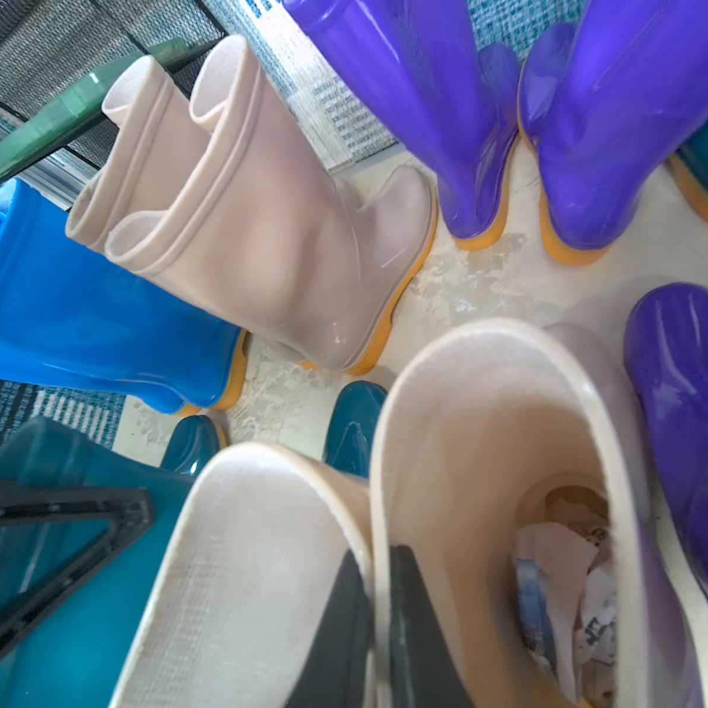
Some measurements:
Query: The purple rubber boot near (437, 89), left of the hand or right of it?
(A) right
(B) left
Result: (A) right
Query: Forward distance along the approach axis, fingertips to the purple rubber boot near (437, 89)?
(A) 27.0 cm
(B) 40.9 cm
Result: (A) 27.0 cm
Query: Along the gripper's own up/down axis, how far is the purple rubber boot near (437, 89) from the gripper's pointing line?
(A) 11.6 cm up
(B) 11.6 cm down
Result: (A) 11.6 cm up
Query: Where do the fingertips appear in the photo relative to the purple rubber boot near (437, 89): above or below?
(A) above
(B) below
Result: (B) below
